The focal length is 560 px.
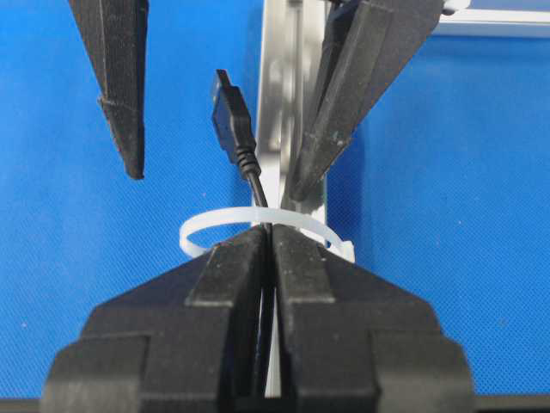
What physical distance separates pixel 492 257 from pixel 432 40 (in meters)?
0.126

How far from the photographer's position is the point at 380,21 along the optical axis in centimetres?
12.7

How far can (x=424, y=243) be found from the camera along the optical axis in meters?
0.240

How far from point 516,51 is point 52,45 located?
246 mm

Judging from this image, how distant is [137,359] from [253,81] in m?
0.234

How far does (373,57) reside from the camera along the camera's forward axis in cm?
13.2

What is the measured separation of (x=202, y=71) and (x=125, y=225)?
94mm

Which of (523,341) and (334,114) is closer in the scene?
(334,114)

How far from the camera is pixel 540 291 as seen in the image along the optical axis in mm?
228

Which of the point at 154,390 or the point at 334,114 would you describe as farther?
the point at 334,114

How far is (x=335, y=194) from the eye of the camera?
253 millimetres

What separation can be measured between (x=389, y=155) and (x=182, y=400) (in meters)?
0.215

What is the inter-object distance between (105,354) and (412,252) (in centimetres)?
18.8

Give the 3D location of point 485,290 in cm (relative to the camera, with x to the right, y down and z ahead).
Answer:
(8.8, 3.1, 22.9)

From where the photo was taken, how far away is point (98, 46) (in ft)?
0.429

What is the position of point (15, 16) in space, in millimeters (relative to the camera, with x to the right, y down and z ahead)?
(-143, -111, 312)

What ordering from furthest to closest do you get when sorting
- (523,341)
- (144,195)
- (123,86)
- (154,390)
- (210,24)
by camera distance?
(210,24) > (144,195) > (523,341) > (123,86) > (154,390)

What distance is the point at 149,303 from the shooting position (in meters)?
0.081

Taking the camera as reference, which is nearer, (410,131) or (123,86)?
(123,86)

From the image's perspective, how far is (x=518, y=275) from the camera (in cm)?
23.2

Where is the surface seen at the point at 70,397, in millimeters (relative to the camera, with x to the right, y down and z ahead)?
(-23, 21, 64)

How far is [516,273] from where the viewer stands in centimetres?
23.3

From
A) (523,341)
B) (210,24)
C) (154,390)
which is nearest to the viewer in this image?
(154,390)
